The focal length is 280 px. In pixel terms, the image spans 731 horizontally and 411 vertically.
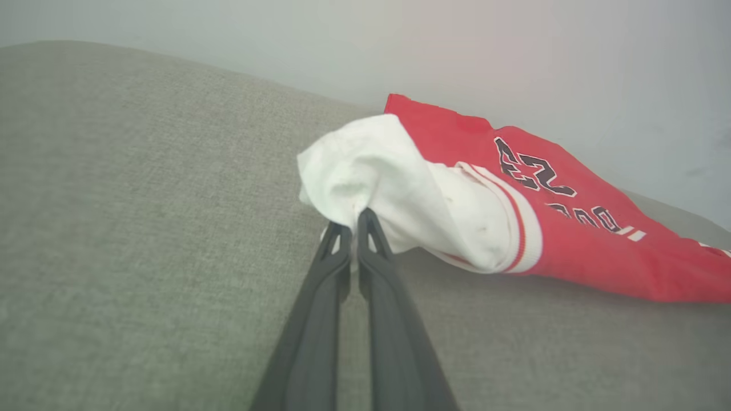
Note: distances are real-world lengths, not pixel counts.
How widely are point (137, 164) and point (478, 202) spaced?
19.3 centimetres

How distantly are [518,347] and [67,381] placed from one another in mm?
202

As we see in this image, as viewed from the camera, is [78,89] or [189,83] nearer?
[78,89]

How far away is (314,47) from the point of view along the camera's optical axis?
41.9 cm

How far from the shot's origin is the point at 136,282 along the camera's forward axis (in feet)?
0.396

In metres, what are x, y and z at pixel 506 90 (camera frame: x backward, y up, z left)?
(-0.455, 0.175, -0.237)

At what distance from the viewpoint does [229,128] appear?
21.3cm

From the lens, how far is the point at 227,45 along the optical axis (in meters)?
0.420

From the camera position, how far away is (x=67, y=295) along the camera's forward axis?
109 mm

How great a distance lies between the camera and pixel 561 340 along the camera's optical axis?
16.1 cm

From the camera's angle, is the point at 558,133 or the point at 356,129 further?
the point at 558,133

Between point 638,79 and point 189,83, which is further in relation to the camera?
point 638,79

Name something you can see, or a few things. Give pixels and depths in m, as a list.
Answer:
- pale plain wall [457,45]: 0.411 m

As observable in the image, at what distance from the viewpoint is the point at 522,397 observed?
0.133 m

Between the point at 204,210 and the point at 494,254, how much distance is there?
15.0 centimetres

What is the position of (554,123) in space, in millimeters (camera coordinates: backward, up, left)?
(-493, 131, -345)

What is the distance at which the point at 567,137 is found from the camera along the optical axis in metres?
0.512

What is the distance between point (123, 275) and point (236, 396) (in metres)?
0.074
